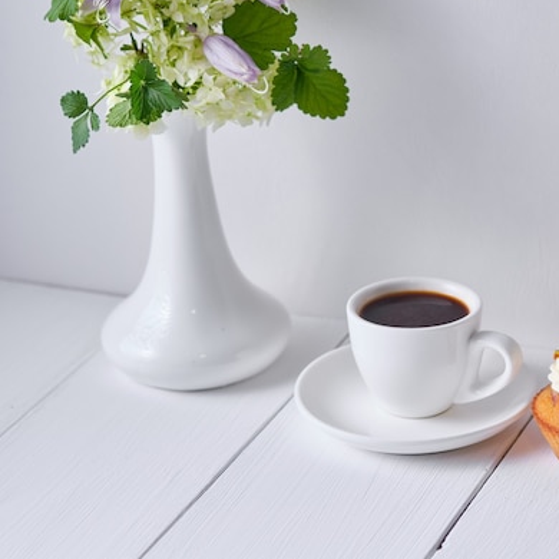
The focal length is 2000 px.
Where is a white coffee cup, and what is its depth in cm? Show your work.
Position in the image: (426, 349)
Endpoints: (349, 324), (513, 377)
Apparent size = √((513 − 349)² + (377 − 324)²) = 172 px
Physical size ≈ 9.3 cm
Distance from the camera = focal length × physical size / apparent size = 2000 × 9.3 / 172 = 108.1 cm
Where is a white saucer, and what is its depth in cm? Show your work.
Position in the image: (389, 432)
Endpoints: (297, 400), (518, 417)
Apparent size = √((518 − 297)² + (417 − 400)²) = 222 px
Physical size ≈ 12.1 cm
Distance from the camera = focal length × physical size / apparent size = 2000 × 12.1 / 222 = 109.0 cm
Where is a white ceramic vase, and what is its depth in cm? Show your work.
Position in the image: (191, 285)
Endpoints: (177, 113), (199, 389)
Apparent size = √((199 − 177)² + (389 − 113)²) = 277 px
Physical size ≈ 15.8 cm
Distance from the camera = focal length × physical size / apparent size = 2000 × 15.8 / 277 = 114.1 cm
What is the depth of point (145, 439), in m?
1.094
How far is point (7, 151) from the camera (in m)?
1.276
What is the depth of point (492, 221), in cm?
115.7
